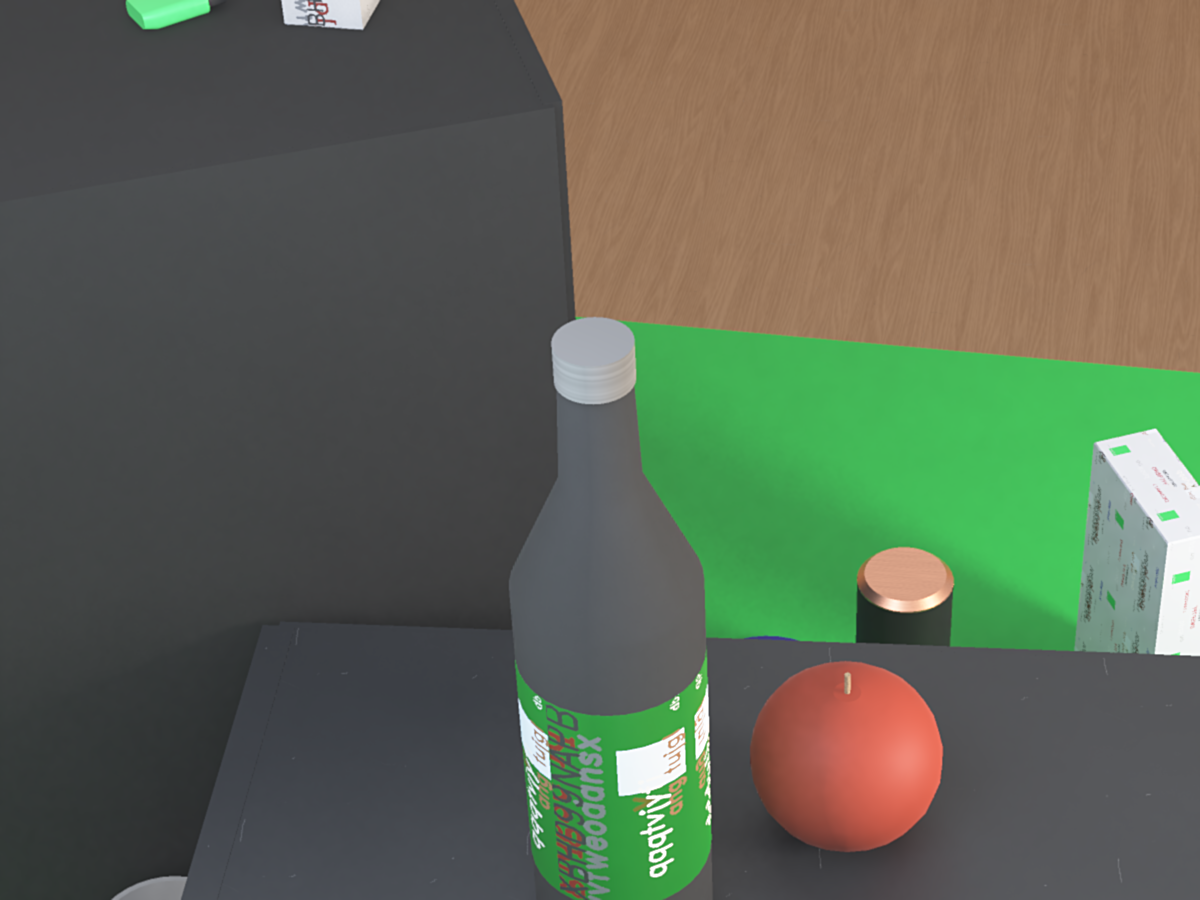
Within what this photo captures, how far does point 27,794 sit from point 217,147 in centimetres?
37.5

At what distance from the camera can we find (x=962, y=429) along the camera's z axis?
175.8 cm

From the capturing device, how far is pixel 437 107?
1158 mm

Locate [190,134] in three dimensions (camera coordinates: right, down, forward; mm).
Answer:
(-180, -139, 1149)

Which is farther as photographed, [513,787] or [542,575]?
[513,787]

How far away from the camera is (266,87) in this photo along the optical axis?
117.8 centimetres

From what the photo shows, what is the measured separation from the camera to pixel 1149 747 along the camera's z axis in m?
1.190

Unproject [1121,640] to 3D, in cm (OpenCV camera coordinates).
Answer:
(29.7, 10.8, 149.0)

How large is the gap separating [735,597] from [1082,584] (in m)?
0.224

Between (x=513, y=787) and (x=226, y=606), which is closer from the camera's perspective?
(x=513, y=787)

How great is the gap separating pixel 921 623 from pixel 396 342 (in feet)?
1.246

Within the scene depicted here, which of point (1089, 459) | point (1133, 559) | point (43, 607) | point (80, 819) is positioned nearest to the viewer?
point (43, 607)

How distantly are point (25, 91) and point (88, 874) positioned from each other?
1.389 feet

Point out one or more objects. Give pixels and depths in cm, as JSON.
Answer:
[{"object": "bottle", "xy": [610, 653], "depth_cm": 98.8}]

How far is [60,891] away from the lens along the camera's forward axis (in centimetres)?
136.6

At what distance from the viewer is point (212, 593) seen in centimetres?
127.1

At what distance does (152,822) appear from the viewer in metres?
1.353

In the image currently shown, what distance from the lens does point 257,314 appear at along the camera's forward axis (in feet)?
3.873
